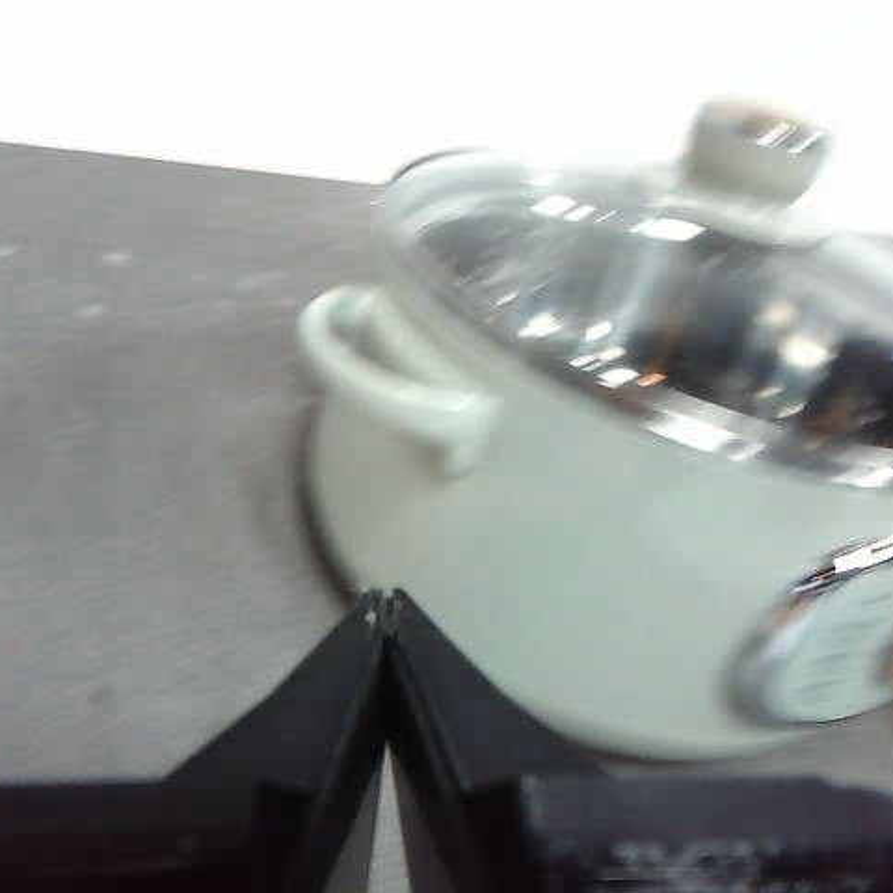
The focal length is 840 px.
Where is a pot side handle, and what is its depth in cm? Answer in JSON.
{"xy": [451, 419], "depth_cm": 23.7}
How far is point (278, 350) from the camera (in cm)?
48.1
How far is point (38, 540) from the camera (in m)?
0.325
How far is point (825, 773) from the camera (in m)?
0.319
